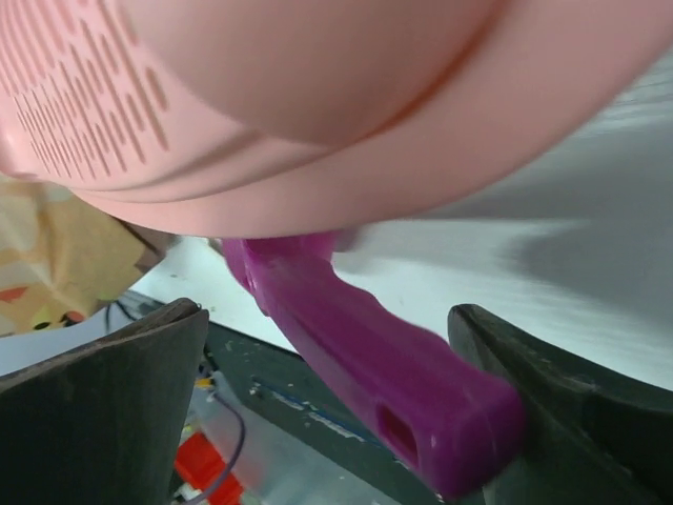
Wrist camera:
depth separation the point at (106, 139) to the point at (602, 148):
2.1 cm
Distance (the point at (461, 229), the point at (583, 243)):
4.2 cm
Euclidean the point at (276, 150)–the point at (55, 51):
6.6 cm
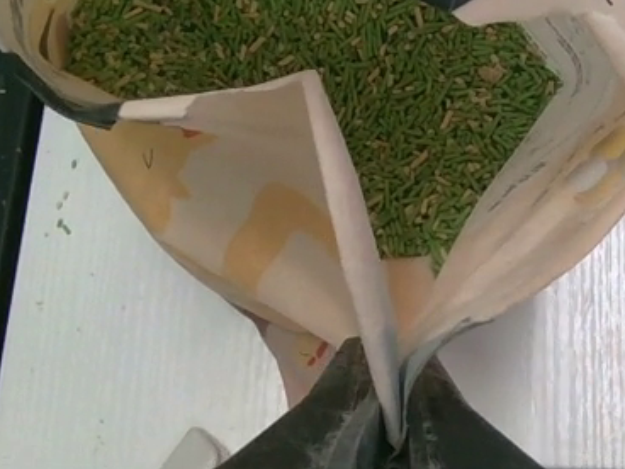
depth separation the point at (585, 354) to the point at (63, 157):
8.4 cm
Distance (the point at (213, 417), the point at (107, 194)):
11.0 cm
Euclidean the point at (63, 157)–the point at (585, 354):
24.2 cm
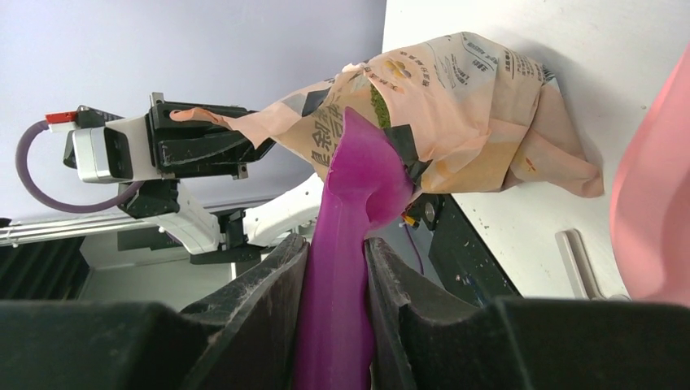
depth separation the point at (601, 257) to the point at (85, 57):
37.9 cm
Distance (the point at (85, 57), the point at (355, 314)):
77.2 cm
Euclidean the point at (422, 33)–the point at (639, 117):
34.8 cm
